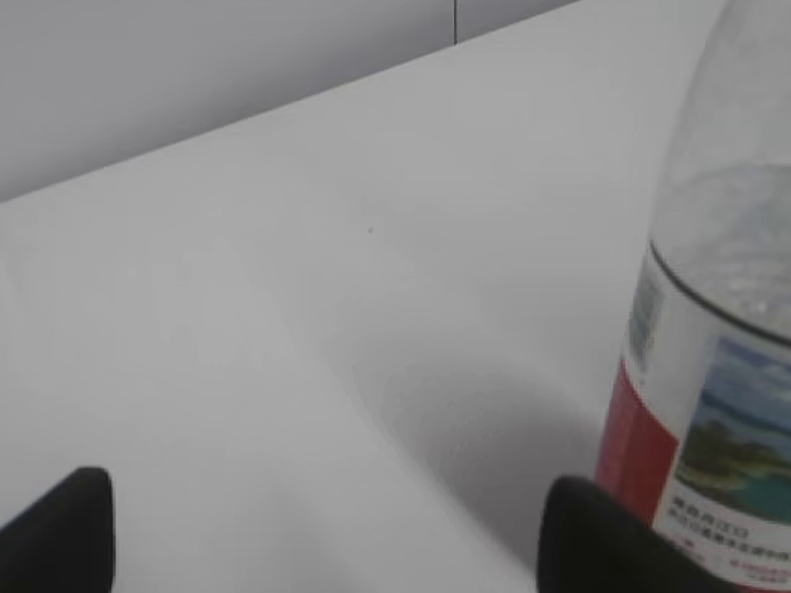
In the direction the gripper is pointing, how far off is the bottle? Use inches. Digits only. 1.2
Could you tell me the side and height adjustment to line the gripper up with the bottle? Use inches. right 2.9, up 0.0
